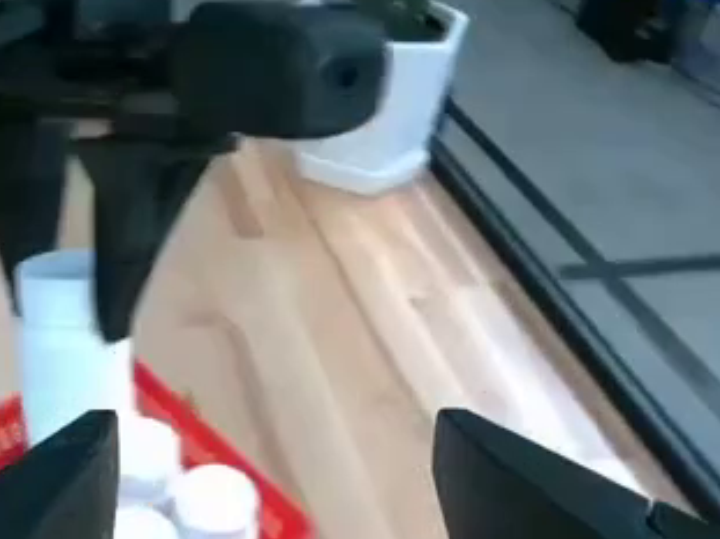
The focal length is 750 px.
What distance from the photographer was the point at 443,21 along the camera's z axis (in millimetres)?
659

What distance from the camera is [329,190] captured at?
2.214 feet

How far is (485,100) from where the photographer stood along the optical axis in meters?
2.989

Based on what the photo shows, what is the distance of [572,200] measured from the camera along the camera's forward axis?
2.519 meters

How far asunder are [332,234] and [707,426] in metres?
1.485

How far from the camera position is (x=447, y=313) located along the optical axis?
0.575 meters

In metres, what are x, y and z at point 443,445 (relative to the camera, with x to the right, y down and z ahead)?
(0.011, 0.025, 0.107)

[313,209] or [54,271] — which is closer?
[54,271]

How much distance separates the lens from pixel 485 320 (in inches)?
22.68

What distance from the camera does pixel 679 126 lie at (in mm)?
3114

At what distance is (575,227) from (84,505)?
2.408m

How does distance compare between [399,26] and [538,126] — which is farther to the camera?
[538,126]

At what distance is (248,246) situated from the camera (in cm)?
59.0

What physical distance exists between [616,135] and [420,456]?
2695mm

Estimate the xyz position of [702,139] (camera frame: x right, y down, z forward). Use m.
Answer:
(1.228, -0.466, 3.055)

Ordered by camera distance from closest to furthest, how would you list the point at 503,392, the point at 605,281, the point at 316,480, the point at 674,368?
1. the point at 316,480
2. the point at 503,392
3. the point at 674,368
4. the point at 605,281

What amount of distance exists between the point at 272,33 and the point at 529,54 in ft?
11.304

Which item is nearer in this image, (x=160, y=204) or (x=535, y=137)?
(x=160, y=204)

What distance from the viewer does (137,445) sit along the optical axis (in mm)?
331

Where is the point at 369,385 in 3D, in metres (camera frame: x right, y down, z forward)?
(0.005, 0.076, 0.498)

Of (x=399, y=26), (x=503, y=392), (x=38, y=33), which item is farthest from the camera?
(x=399, y=26)

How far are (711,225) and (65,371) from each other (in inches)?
102.18

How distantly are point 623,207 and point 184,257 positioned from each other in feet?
7.241
